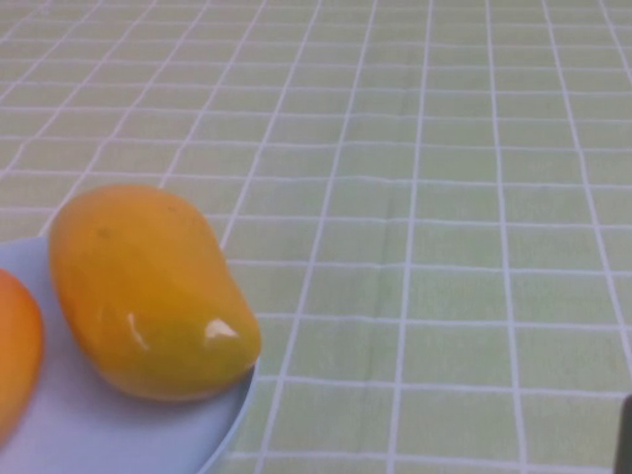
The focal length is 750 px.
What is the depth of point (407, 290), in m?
0.365
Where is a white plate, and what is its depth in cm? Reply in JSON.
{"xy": [100, 464], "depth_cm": 28.4}
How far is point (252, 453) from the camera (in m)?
0.289
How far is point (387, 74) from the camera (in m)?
0.559
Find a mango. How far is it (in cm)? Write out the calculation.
Pixel: (161, 318)
Opposite edges: (71, 332), (223, 256)
Span in pixels = √((223 − 71)² + (332 − 256)²) = 170 px
True span ≈ 6.5 cm
Distance from the camera = focal length × true span / span in pixels = 750 × 6.5 / 170 = 28.7 cm
